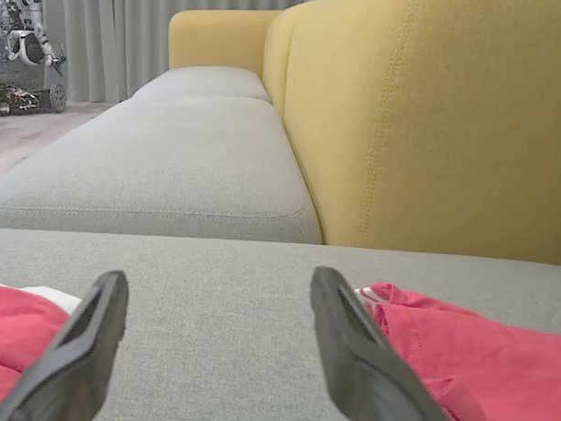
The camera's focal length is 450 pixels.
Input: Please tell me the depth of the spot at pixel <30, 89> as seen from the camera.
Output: ~3.1 m.
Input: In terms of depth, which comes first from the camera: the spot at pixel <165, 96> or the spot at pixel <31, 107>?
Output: The spot at pixel <165, 96>.
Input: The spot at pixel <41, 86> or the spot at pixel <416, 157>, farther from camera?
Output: The spot at pixel <41, 86>.
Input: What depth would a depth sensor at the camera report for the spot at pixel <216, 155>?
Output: ~0.8 m.
